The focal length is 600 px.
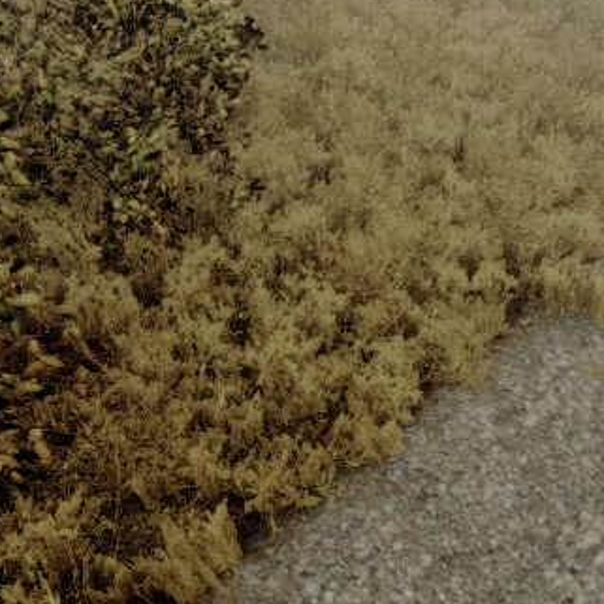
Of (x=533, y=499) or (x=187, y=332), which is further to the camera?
(x=187, y=332)

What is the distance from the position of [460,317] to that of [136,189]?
8.79 ft

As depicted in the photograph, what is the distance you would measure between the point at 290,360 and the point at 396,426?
868 millimetres

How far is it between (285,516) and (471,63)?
6.84m

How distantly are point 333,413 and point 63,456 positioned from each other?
6.30 feet

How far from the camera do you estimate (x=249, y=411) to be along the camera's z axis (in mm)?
4233

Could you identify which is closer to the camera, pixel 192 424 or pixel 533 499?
pixel 533 499

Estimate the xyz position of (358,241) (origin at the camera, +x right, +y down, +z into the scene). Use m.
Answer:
(0.45, -0.45, 4.82)

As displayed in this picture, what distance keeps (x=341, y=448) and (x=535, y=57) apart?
6.74 meters

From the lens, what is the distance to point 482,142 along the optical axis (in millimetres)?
7104

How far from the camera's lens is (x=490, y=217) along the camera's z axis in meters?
5.91

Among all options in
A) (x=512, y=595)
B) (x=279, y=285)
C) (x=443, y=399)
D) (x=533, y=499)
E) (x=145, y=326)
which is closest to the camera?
(x=512, y=595)

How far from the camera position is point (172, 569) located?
3.26m

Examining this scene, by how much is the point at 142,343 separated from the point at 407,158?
12.2 ft

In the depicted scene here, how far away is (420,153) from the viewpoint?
22.4 feet

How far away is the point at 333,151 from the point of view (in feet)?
22.0

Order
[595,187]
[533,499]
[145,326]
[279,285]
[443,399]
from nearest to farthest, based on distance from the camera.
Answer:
[533,499]
[443,399]
[145,326]
[279,285]
[595,187]

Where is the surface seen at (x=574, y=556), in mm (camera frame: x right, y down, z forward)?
(1576, 1471, 3298)

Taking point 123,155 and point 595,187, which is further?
point 595,187

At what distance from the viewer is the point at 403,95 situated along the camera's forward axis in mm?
7790

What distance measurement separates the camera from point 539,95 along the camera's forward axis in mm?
7462

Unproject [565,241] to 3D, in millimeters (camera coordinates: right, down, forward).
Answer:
(2639, -577, 6044)

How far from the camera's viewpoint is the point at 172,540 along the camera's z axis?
131 inches
